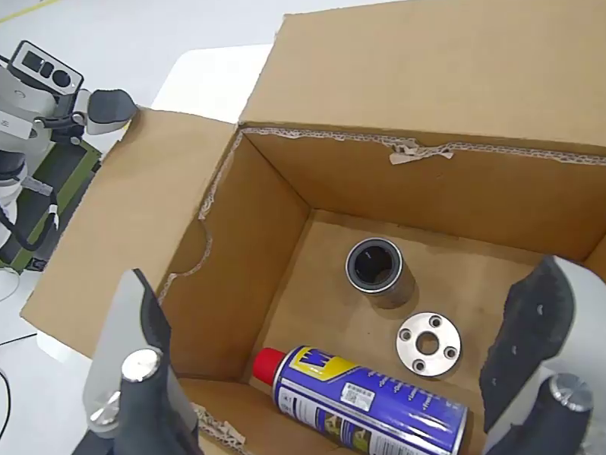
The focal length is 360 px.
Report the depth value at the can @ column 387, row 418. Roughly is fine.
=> 11 inches
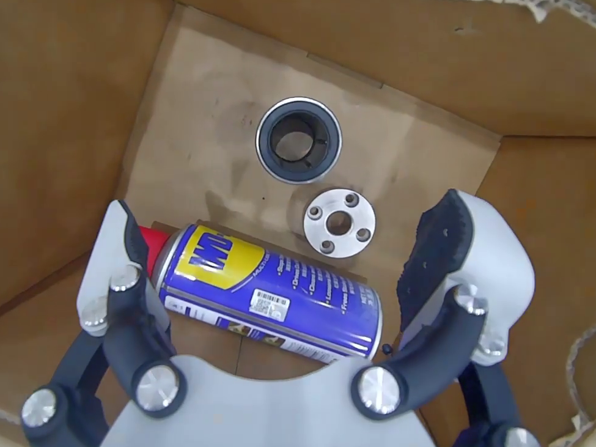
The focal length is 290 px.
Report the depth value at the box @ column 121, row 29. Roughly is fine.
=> 7 inches
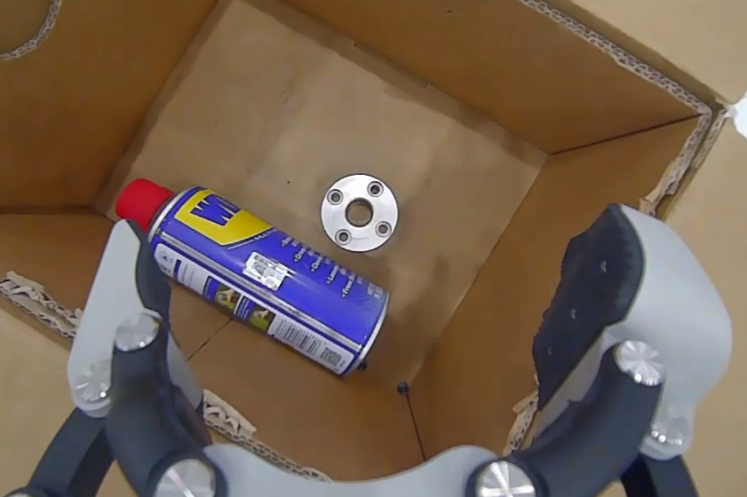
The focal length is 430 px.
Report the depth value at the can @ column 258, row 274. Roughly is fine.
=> 10 inches
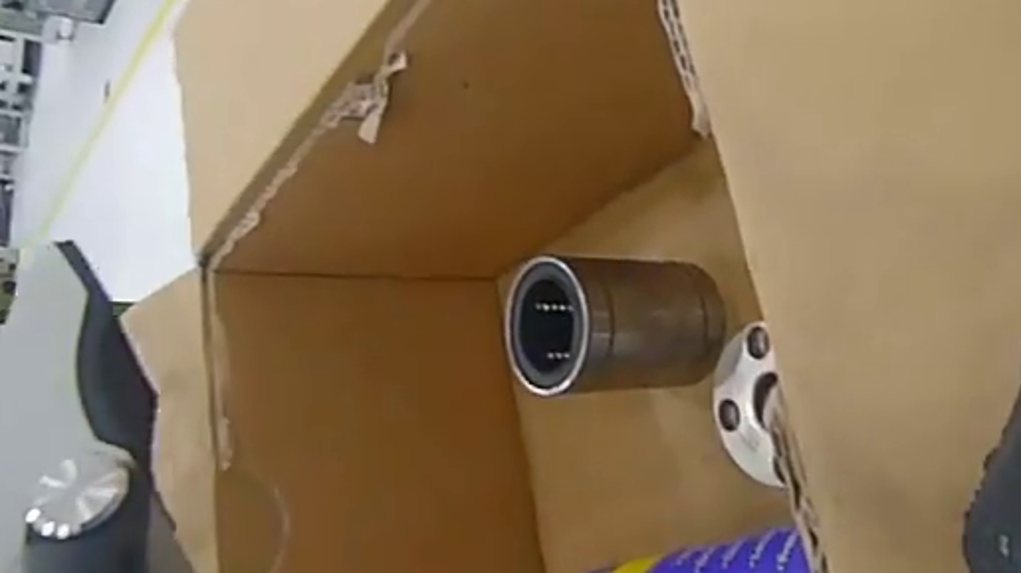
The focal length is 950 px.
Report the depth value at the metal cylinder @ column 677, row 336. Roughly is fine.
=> 15 inches
